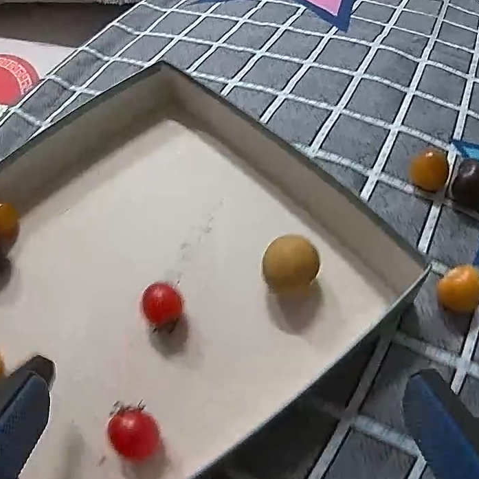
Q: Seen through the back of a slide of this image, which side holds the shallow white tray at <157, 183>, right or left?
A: right
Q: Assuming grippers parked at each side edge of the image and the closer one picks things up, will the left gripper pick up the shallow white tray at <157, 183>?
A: yes
